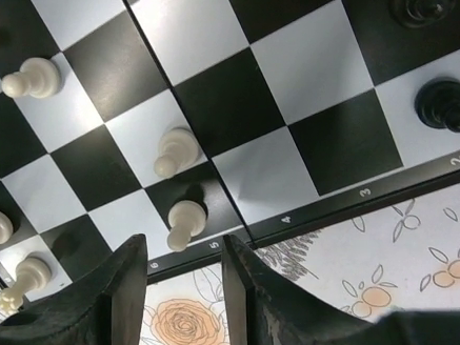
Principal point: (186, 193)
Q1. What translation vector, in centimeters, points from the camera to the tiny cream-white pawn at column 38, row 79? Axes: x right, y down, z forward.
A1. (-5.6, -4.3, 15.5)

